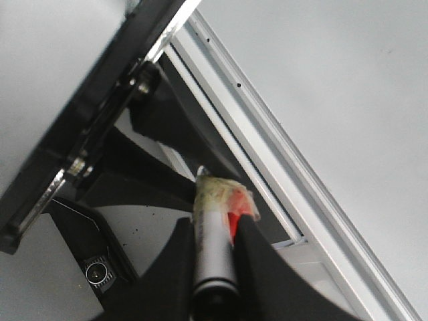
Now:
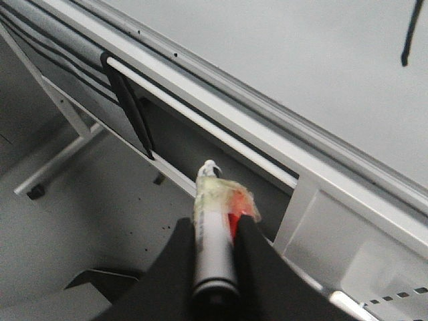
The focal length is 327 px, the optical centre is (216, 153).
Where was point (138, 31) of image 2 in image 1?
[207, 39]
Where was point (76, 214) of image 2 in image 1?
hidden
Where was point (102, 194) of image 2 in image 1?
hidden
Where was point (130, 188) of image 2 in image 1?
hidden
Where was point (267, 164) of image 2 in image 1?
[277, 209]
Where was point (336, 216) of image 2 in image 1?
[322, 283]
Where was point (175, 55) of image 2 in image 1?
[238, 85]
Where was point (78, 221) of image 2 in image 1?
hidden
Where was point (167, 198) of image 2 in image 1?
hidden
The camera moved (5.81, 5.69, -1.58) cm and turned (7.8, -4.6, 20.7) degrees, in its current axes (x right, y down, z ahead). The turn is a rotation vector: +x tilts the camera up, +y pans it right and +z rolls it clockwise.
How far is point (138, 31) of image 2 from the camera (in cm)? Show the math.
Match in image 1: (207, 39)
Lens distortion: small
Corrected for the turn = (207, 39) rotated by (-7.8, 4.6, -20.7) degrees = (202, 92)
Disparity in x = 202 - 138 = 64 px
Pixels from centre = 202 - 216 = -14 px
Depth = (focal length * move right - pixels from centre * move ahead) / disparity = (327 * 5.81 - (-14) * (-1.58)) / 64 = (1899.87 - 22.12) / 64 = 1877.75 / 64 = 29.3 cm
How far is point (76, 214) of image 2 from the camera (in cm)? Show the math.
Match in image 1: hidden, so can't triangulate
Estimated depth ≈ 101.6 cm
